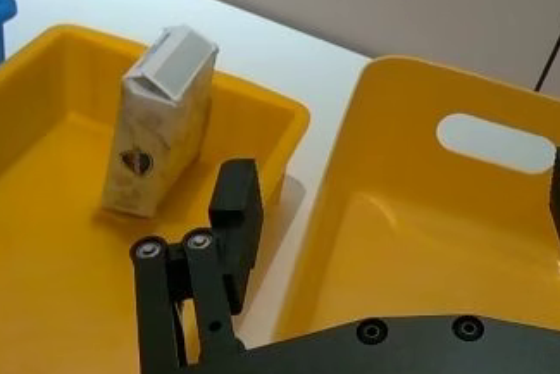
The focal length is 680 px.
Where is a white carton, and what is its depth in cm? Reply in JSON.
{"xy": [164, 90], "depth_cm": 36.1}
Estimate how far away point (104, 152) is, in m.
0.456
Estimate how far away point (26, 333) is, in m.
0.344
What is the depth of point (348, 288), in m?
0.423
